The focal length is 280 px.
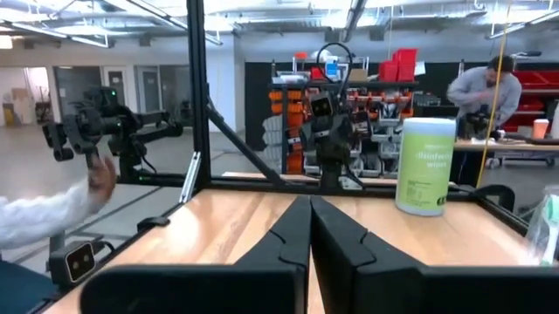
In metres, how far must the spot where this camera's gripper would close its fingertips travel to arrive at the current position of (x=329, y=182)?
0.658

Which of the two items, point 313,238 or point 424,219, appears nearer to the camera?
point 313,238

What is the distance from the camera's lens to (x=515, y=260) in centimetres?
45.9

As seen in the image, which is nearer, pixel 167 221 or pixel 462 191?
pixel 167 221

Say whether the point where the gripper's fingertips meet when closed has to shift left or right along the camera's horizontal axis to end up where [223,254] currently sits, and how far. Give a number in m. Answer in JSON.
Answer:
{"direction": "left", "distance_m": 0.106}

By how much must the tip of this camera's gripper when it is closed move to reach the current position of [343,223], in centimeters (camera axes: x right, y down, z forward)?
(0.7, 0.0, -2.9)

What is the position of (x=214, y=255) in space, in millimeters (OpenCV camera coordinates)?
(-110, 160, 469)

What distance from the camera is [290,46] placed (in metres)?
4.859

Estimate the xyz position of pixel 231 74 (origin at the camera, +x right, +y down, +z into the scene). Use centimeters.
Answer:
(-84.4, -146.2, 491.3)

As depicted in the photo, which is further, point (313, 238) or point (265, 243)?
point (313, 238)

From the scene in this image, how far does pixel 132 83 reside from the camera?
4.940 meters

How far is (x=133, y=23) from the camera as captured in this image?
4.841 meters

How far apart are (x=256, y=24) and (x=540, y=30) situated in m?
4.290

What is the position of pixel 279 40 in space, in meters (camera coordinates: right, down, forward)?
(-0.010, -2.034, 4.859)

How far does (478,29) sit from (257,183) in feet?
17.738

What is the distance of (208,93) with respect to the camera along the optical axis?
77.1cm

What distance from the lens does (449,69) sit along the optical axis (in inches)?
167.71

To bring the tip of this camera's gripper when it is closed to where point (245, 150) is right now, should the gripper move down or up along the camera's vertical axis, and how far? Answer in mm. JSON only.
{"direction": "up", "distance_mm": 41}

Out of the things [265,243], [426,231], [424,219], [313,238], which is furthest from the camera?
[424,219]

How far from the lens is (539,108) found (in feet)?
11.119

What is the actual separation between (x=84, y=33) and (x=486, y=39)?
6.720 meters

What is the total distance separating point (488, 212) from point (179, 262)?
67.6 cm

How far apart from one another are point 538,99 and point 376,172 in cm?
270.8

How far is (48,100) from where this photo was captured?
4.744 metres

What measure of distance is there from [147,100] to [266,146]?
3205 mm

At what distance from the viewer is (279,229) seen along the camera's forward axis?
0.248 feet

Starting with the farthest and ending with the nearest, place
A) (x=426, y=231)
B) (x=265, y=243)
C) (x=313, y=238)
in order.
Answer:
(x=426, y=231) → (x=313, y=238) → (x=265, y=243)
